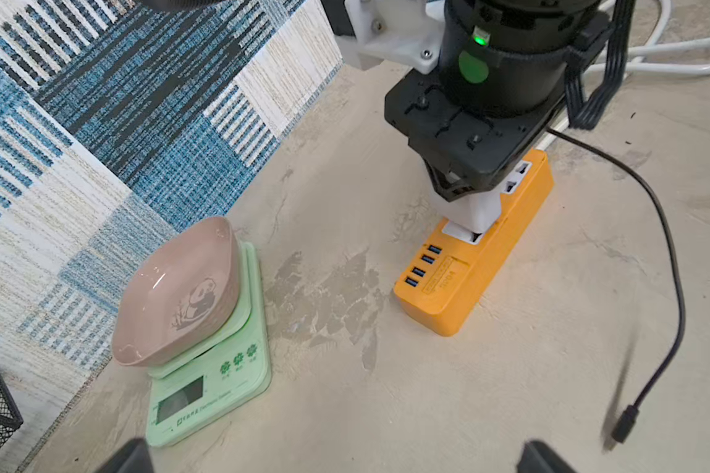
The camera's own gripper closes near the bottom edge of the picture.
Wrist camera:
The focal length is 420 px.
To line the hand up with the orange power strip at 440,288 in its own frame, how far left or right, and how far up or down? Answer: To center the orange power strip at 440,288 on the tool axis, the gripper moves 7.2 cm right and 8.6 cm down.
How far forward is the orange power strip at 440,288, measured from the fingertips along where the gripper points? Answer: 18.8 cm forward.
